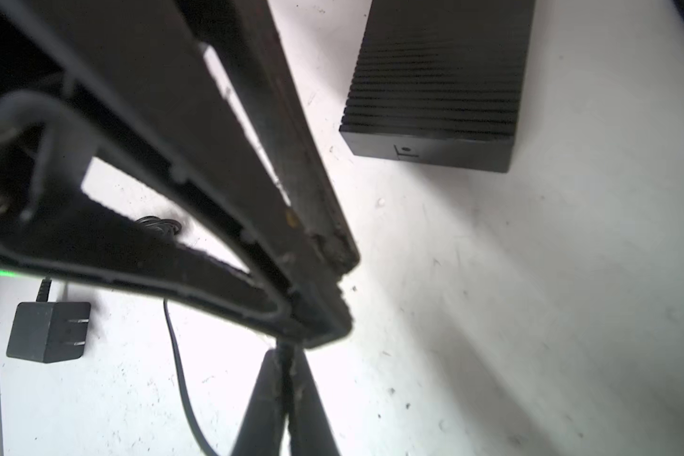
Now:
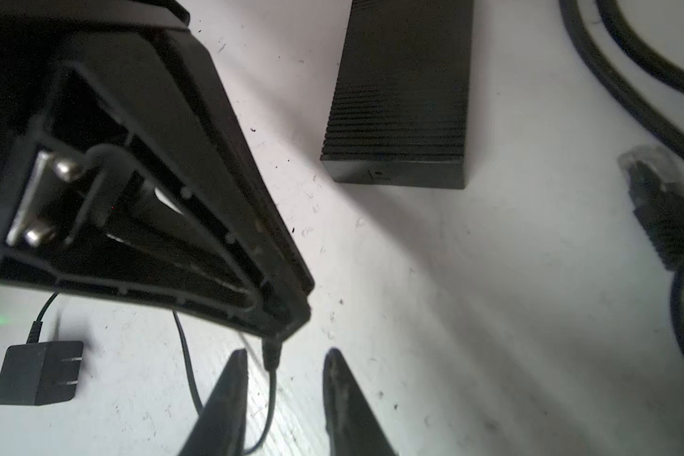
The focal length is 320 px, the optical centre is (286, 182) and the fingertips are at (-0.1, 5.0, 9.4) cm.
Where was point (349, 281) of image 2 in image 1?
[364, 268]
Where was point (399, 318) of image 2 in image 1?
[418, 313]
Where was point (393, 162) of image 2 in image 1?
[426, 137]
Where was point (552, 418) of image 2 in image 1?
[589, 441]
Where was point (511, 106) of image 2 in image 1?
[575, 74]
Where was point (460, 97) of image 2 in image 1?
[516, 62]
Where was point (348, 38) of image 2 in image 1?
out of view
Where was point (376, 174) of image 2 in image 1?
[404, 150]
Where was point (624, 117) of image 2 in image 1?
out of view
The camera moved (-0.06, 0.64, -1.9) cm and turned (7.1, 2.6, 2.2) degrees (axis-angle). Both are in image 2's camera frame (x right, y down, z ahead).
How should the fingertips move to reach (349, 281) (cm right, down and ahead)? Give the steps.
In image 1: (364, 268)
Lens distortion: small
Corrected for the turn = (364, 268) rotated by (-7.1, -2.6, -2.2) degrees = (356, 308)
Disparity in y = 308 - 281 = 27 px
Pixels from centre = 308 - 182 = 126 px
Depth = (focal length * move down - pixels from centre * move ahead) / disparity = (320 * 0.64 - 126 * (-1.9)) / 27 = (204.8 - (-239.4)) / 27 = 444.2 / 27 = 16.5 cm
Right of the camera: about 3.2 cm
Down from the camera: about 4.8 cm
From the fingertips = (right, down, depth) - fingertips = (3.2, 4.8, 16.5) - (-0.1, 5.0, 9.4) = (3.3, -0.2, 7.1) cm
Between the fingers? no
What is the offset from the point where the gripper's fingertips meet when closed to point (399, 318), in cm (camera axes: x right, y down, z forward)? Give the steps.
In image 1: (418, 313)
Lens distortion: small
Corrected for the turn = (418, 313) rotated by (-7.1, -2.6, -2.2) degrees = (414, 354)
Disparity in y = 354 - 318 = 36 px
Pixels from centre = 354 - 182 = 172 px
Depth = (focal length * move down - pixels from centre * move ahead) / disparity = (320 * 0.64 - 172 * (-1.9)) / 36 = (204.8 - (-326.8)) / 36 = 531.6 / 36 = 14.8 cm
Right of the camera: about 5.2 cm
Down from the camera: about 5.9 cm
From the fingertips = (right, down, depth) - fingertips = (5.2, 5.9, 14.8) - (-0.1, 5.0, 9.4) = (5.3, 0.9, 5.4) cm
Between the fingers? no
